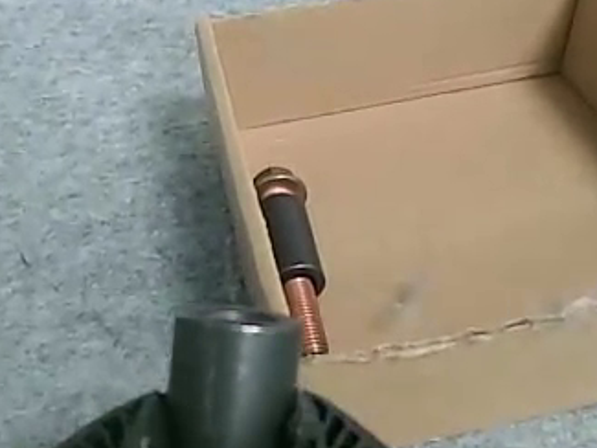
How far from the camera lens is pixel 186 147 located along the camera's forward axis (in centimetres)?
32.3

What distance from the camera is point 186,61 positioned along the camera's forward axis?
1.210 ft

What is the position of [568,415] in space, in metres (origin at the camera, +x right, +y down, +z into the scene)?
(0.074, 0.053, 0.229)

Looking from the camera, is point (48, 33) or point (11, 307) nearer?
point (11, 307)

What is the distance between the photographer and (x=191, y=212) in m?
0.295

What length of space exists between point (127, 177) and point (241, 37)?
6.7 centimetres

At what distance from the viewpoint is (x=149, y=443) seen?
0.361 feet

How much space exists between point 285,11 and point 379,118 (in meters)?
0.060

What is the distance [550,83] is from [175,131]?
0.152 metres

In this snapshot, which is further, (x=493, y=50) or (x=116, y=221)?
(x=493, y=50)

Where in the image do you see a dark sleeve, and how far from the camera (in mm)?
[219, 358], 108 mm

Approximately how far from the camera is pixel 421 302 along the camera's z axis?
25.9 cm

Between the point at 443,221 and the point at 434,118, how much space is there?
5.8 cm

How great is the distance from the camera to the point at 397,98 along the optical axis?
1.093 feet

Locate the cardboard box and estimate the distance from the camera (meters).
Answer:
(540,342), 0.201 meters

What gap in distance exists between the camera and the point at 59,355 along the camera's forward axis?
249 millimetres

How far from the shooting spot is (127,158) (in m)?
0.319

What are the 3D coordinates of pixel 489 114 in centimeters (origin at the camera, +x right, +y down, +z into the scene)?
(7.4, -4.2, 32.8)

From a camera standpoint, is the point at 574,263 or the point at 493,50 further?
the point at 493,50
